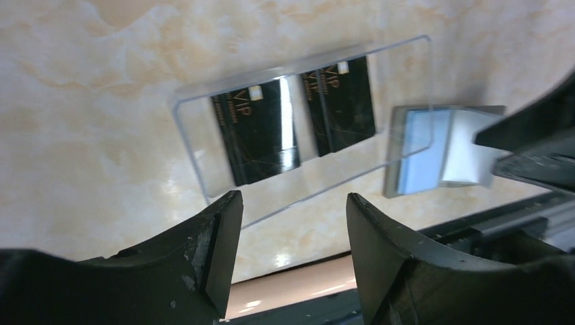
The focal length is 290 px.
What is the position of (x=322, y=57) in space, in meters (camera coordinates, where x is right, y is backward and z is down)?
(0.027, -0.259, -0.093)

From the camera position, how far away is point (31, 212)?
200mm

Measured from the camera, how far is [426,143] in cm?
32.8

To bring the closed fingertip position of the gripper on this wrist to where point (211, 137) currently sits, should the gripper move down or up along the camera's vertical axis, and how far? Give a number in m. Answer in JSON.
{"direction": "up", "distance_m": 0.039}

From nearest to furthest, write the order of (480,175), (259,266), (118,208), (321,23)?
(118,208)
(321,23)
(259,266)
(480,175)

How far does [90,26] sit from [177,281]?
19.3 cm

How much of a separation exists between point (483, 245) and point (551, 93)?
27.9cm

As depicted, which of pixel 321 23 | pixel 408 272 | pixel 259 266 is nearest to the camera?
pixel 408 272

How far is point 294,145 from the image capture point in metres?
0.272

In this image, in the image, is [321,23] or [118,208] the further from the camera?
[321,23]

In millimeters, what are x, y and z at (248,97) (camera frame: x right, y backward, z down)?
(-36, -241, -54)

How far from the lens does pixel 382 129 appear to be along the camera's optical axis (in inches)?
12.22

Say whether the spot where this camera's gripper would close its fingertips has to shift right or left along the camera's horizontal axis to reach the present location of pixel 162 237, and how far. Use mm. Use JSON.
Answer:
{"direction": "left", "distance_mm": 39}

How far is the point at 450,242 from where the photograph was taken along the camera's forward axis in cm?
42.6

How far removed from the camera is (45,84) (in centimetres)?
18.4

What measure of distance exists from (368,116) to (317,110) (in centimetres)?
6.1

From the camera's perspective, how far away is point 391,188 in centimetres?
33.3

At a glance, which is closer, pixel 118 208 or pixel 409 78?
pixel 118 208

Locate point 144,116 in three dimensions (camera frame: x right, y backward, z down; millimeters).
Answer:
(-108, -213, -34)

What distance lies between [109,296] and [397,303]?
65 millimetres

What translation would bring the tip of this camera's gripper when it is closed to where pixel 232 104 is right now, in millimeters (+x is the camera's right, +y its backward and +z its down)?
(-48, -88, -66)

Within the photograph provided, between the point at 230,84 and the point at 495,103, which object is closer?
the point at 230,84

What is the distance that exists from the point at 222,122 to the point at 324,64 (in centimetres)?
10.4

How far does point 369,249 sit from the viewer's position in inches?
4.02

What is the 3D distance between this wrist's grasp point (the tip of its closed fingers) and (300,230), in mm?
162

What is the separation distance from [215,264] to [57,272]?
0.217 ft

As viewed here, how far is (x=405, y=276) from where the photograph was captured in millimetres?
69
